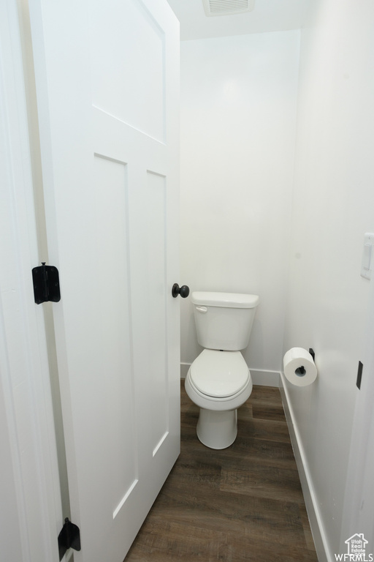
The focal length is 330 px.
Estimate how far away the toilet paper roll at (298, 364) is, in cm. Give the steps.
Edges: (300, 347), (300, 387)
True span ≈ 16.3 cm
Span in pixels = 387 - 347 = 40 px
Depth = focal length × true span / span in pixels = 330 × 16.3 / 40 = 134.5 cm
